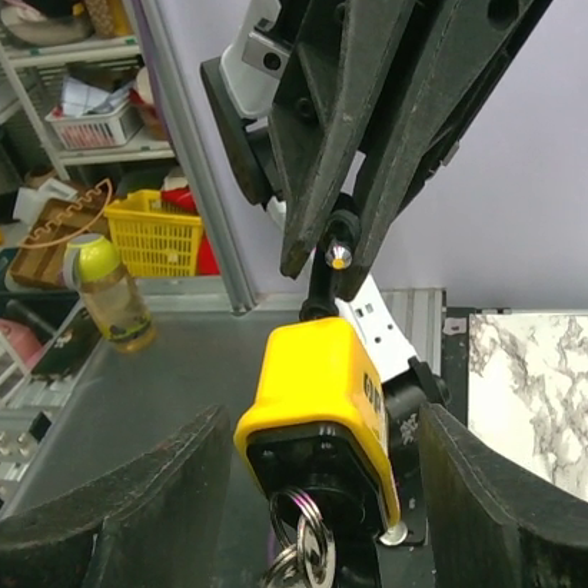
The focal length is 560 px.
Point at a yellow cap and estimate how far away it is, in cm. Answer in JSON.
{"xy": [92, 253], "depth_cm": 69.6}
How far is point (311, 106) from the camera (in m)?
0.173
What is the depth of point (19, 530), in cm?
7.2
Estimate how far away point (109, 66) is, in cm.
207.8
